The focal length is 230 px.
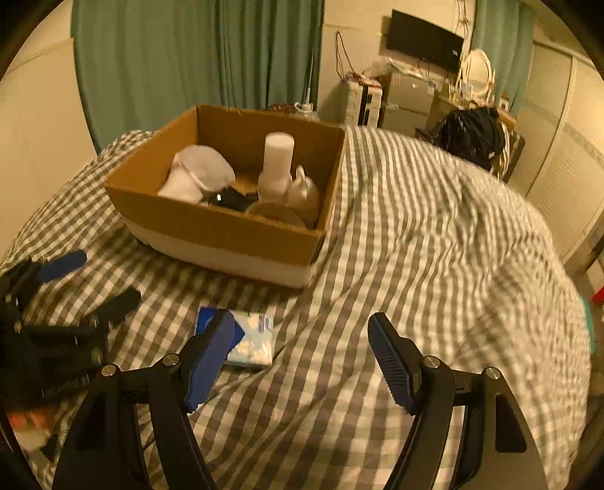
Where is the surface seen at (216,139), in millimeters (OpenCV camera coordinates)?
(-127, -170, 300)

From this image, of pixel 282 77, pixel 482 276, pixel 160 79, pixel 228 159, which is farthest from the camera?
pixel 282 77

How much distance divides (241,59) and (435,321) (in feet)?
7.824

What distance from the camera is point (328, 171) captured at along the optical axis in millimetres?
312

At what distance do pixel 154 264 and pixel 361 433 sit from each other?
0.263 metres

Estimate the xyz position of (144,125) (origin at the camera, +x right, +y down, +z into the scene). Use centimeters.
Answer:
(-83.2, -67.6, 88.0)

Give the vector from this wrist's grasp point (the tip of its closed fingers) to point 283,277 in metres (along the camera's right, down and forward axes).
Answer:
(-0.018, -0.014, 0.084)

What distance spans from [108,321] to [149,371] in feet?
0.245

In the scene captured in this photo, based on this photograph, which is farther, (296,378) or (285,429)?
(296,378)

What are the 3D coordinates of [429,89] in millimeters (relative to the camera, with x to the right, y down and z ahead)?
(1032, -1327, 1322)

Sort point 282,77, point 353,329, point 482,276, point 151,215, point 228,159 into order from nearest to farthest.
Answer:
1. point 151,215
2. point 353,329
3. point 482,276
4. point 228,159
5. point 282,77

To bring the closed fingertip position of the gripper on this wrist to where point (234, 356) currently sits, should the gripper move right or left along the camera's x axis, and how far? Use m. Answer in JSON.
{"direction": "left", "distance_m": 0.059}

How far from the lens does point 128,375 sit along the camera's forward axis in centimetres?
6.1

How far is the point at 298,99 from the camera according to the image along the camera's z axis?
1.923 meters

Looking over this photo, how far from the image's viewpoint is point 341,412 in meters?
0.132

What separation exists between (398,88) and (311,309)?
1894 millimetres

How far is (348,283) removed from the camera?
24.3 cm

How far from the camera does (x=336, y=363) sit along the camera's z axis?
0.183m

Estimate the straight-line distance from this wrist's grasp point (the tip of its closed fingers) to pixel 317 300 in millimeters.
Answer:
103

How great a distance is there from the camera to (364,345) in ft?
0.637

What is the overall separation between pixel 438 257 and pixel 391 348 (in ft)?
0.752

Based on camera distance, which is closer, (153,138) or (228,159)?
(153,138)

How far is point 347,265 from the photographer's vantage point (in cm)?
25.6

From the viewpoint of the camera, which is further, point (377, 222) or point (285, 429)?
point (377, 222)

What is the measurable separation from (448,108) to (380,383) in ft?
7.255

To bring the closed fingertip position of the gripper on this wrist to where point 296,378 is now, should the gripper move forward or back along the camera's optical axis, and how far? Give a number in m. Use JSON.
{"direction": "forward", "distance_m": 0.044}

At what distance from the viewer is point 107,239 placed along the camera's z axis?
0.713 ft
